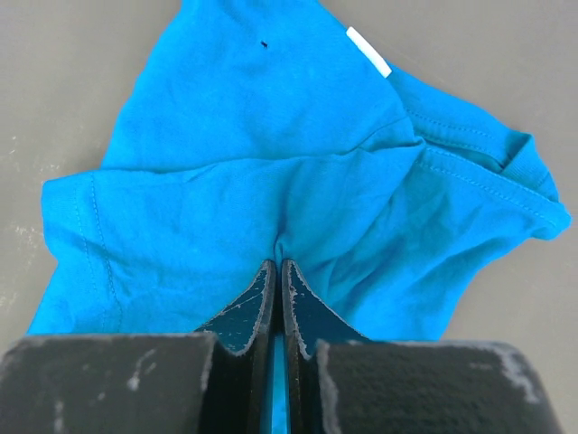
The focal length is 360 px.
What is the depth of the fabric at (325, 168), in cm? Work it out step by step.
Real size ≈ 21.3 cm
Opposite edges: (102, 165), (548, 172)
Size in pixels = √((548 − 102)² + (172 − 165)²) = 446 px
Depth = focal length × real size ÷ size in pixels = 360 × 21.3 ÷ 446 = 17.2 cm
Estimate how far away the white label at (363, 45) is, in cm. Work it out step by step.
Real size ≈ 2.7 cm
Opposite edges: (348, 28), (388, 73)
Size in pixels = √((388 − 348)² + (73 − 28)²) = 60 px
Depth = focal length × real size ÷ size in pixels = 360 × 2.7 ÷ 60 = 16.2 cm
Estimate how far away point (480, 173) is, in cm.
16.8
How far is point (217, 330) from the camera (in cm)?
7.8
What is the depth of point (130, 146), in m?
0.150
